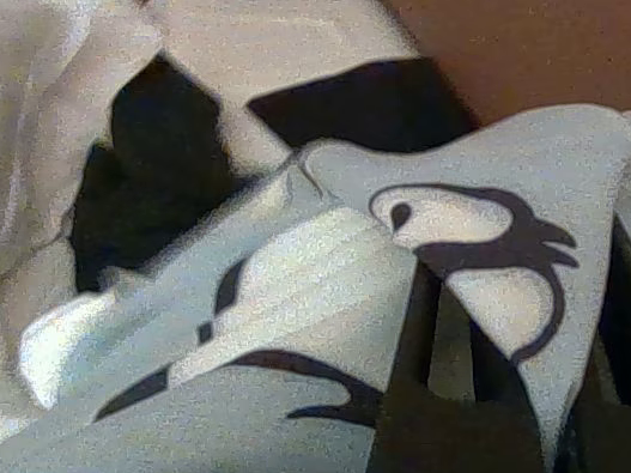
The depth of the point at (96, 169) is 0.939 m.
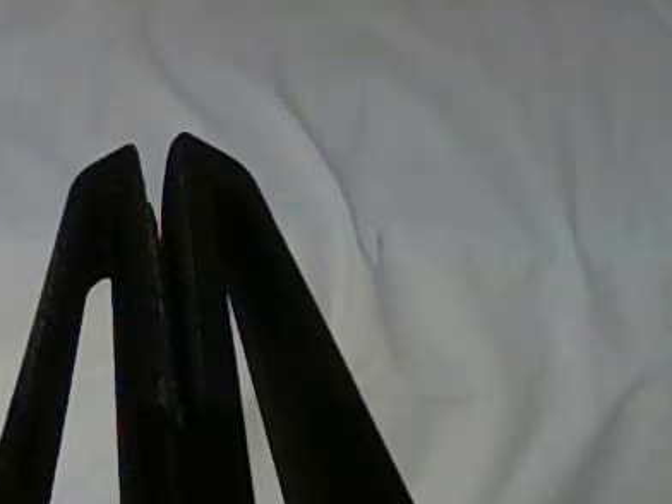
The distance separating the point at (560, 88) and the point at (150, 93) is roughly 0.146 m.
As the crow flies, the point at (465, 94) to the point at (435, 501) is 0.157 m.
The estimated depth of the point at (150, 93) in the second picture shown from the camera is 0.388 m.
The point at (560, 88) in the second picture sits 0.425 m from the camera.
